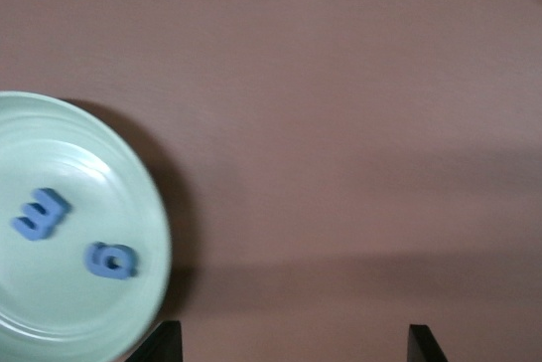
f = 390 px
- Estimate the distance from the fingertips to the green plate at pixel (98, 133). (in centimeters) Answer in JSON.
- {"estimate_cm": 19.6}
